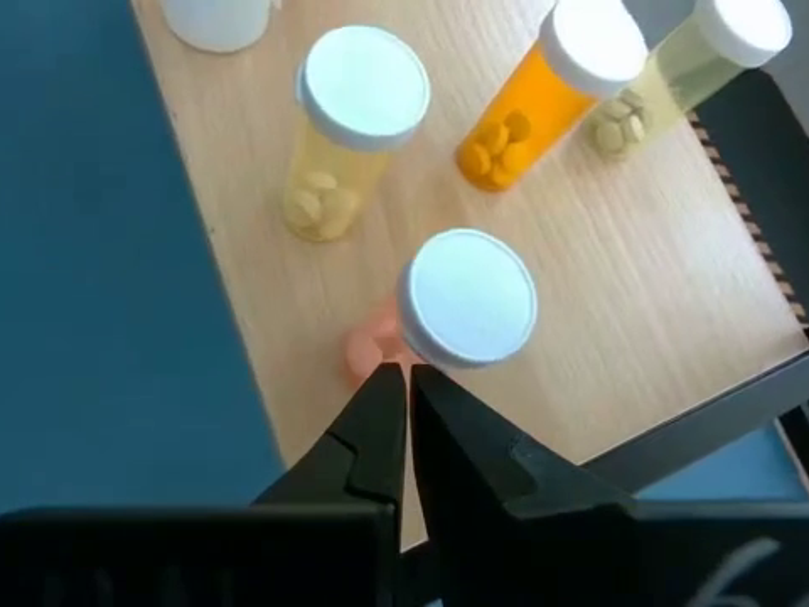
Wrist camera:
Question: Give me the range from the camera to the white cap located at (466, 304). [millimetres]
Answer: 99

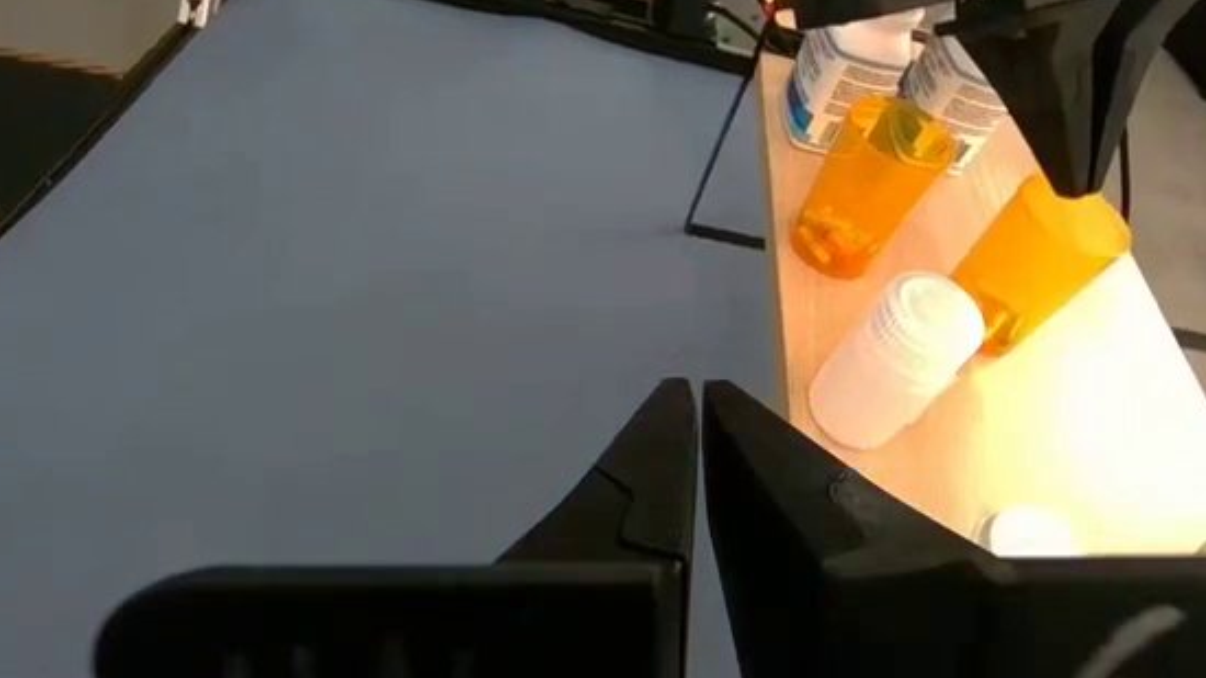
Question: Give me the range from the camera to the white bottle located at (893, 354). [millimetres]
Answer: 209

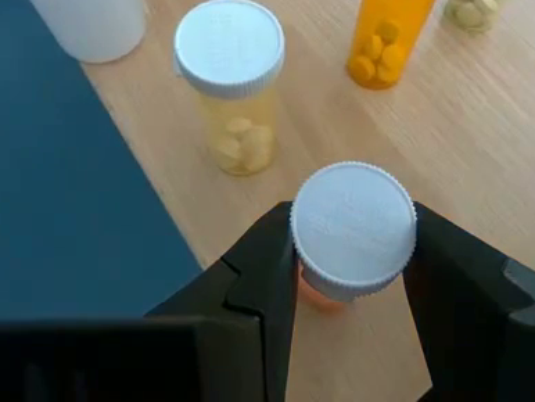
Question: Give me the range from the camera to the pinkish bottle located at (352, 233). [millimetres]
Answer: 87

